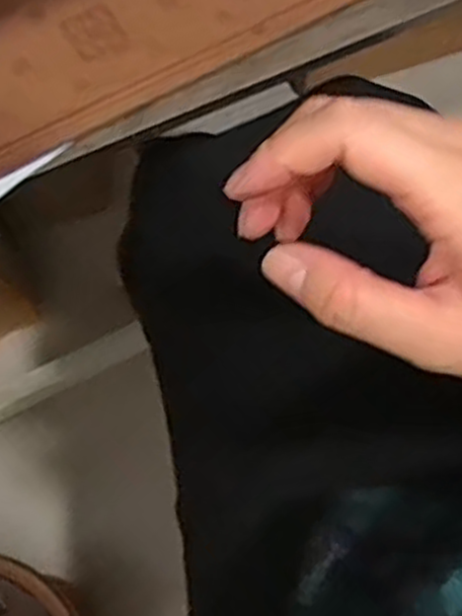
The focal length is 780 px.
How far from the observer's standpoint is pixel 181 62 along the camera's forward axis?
44.1 centimetres

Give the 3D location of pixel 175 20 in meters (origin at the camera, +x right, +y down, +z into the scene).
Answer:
(-0.033, -0.170, 0.445)

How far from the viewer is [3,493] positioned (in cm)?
112.8

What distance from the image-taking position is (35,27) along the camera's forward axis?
447mm

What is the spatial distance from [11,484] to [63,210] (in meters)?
0.378

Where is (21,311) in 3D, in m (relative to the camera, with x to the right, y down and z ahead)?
(-0.291, 0.000, 1.128)

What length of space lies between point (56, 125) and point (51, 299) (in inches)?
26.70

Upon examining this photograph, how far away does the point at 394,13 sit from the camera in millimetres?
450

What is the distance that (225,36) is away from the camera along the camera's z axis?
1.452ft

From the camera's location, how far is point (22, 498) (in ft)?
3.707

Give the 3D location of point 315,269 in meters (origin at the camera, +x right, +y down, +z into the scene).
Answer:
(0.027, -0.013, 0.246)

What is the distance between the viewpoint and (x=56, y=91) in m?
0.439

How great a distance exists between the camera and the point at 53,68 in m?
0.441

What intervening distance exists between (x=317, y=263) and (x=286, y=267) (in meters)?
0.011

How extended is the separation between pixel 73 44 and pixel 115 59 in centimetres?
2.6

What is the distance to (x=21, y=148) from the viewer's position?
0.437 metres

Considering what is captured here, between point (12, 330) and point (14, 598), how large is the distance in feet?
1.329
